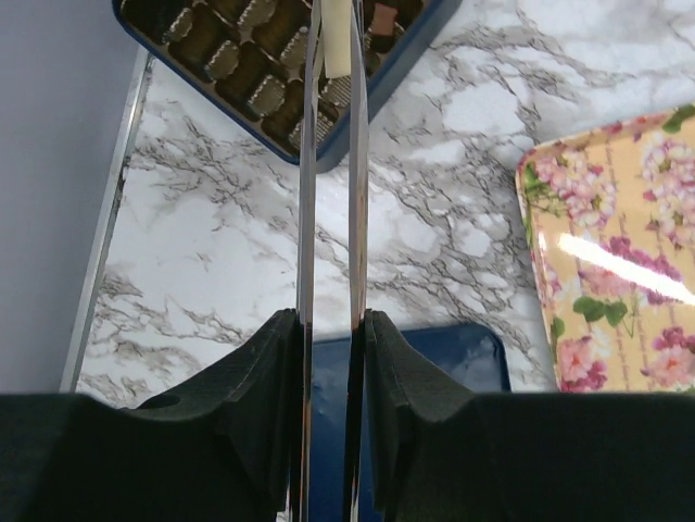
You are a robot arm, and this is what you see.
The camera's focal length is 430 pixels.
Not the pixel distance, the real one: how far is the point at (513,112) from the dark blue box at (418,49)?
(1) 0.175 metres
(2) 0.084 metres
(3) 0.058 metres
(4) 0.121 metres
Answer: 2
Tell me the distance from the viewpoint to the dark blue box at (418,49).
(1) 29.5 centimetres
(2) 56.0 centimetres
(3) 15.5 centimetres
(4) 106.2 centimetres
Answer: 1
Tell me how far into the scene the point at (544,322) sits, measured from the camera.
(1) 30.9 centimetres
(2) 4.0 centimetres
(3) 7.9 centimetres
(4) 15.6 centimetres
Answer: 1
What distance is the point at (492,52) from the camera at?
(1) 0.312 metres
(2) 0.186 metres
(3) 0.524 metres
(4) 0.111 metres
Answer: 1
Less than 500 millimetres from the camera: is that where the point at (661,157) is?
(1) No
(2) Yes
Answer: 2
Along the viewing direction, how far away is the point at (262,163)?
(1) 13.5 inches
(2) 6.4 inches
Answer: 1
